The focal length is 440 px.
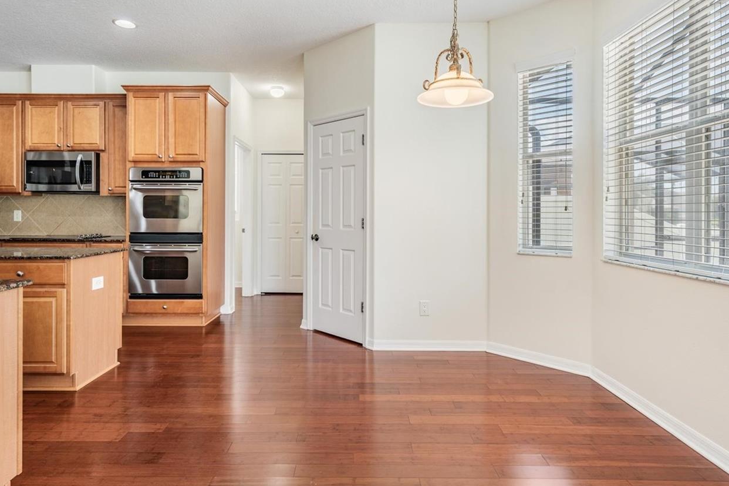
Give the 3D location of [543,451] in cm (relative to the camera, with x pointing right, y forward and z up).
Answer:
(86, 221, -100)

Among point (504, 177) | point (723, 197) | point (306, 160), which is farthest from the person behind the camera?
point (306, 160)

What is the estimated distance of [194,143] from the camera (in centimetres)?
445

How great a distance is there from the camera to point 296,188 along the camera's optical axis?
6333 mm

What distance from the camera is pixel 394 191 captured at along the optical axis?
149 inches

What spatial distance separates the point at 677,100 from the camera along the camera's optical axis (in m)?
2.40

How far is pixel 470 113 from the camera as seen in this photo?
367 cm

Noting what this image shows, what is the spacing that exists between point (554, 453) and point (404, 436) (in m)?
0.72

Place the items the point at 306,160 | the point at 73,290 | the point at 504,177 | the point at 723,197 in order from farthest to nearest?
the point at 306,160 > the point at 504,177 > the point at 73,290 > the point at 723,197

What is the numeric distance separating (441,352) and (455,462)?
1.72 meters

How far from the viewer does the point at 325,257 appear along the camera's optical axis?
14.3 ft

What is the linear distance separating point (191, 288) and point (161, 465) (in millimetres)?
2710

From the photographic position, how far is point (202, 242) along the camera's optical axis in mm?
4552

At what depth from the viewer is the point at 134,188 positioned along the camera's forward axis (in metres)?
4.49

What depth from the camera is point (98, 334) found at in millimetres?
3169

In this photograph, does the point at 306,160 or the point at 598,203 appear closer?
the point at 598,203

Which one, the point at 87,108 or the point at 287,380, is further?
the point at 87,108

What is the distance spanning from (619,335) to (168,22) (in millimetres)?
4211

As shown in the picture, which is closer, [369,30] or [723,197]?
[723,197]

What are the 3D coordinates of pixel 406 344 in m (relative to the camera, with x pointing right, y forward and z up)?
(0.36, 3.86, -0.87)

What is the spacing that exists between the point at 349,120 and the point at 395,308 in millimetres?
1733

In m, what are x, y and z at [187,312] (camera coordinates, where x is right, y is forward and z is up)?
(-1.83, 4.56, -0.70)

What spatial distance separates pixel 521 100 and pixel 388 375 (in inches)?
93.0
